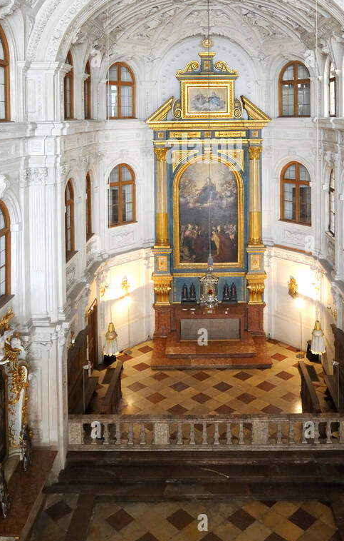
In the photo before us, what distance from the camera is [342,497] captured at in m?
10.8

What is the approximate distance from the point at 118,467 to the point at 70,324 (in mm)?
2928

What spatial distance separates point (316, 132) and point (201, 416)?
823 cm

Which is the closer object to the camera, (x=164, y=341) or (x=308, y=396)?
(x=308, y=396)

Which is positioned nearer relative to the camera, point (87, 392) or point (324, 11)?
point (324, 11)

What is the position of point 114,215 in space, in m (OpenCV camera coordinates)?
(-1.73, -1.70, 17.06)

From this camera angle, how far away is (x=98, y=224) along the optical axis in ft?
51.8

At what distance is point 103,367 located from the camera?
16183mm

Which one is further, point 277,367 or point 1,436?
point 277,367

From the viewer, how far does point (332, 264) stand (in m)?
14.2

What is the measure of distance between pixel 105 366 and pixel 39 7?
385 inches

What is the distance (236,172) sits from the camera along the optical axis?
56.7 ft

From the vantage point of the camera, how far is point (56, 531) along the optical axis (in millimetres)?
10351

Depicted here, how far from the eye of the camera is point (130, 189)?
57.6ft

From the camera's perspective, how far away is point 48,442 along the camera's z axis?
11.5 metres

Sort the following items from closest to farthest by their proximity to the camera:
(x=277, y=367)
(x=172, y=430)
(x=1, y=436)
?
(x=1, y=436) → (x=172, y=430) → (x=277, y=367)

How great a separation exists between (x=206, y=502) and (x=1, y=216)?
635 cm

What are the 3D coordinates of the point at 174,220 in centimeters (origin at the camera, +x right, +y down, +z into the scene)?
(10, -160, 1767)

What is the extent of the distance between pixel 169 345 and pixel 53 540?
7.63 m

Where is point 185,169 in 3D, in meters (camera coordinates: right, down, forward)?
(0.42, -3.16, 17.38)

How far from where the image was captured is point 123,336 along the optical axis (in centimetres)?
1765

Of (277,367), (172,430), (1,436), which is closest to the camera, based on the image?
(1,436)

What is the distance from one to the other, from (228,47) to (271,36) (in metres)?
1.55
